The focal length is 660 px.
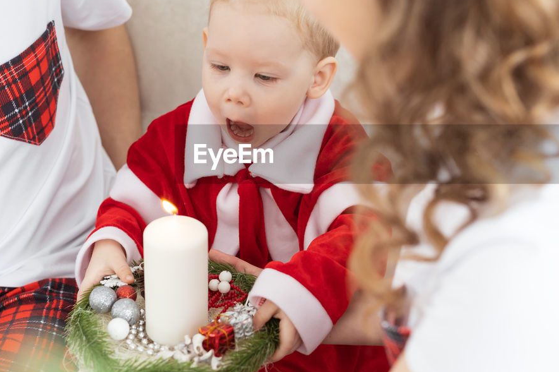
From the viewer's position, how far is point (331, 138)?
1.16m

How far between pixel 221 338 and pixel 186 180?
40 centimetres

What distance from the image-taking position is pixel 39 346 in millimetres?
1131

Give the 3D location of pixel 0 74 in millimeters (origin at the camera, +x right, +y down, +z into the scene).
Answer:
(-492, -197, 1174)

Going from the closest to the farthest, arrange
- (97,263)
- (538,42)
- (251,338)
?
(538,42), (251,338), (97,263)

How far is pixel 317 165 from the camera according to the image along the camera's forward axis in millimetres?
1137

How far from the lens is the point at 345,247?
104 centimetres

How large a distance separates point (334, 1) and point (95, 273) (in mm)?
610

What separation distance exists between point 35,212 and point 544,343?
38.7 inches

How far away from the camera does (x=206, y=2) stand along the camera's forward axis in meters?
1.41

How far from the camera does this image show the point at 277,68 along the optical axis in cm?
106

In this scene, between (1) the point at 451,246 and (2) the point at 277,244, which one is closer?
(1) the point at 451,246

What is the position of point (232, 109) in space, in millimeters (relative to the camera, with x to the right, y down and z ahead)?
(-77, -125, 1079)

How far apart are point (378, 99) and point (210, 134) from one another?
58 centimetres

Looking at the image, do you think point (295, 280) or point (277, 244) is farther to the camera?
point (277, 244)

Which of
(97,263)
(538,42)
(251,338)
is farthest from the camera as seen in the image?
(97,263)

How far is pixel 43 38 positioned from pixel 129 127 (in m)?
0.35

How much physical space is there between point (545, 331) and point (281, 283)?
0.44m

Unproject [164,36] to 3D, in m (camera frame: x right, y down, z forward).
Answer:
(-0.26, -0.34, 1.50)

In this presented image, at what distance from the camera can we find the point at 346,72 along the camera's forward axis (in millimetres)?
1325

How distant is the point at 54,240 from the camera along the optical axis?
1.31 metres

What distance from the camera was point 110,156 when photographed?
1.60 metres
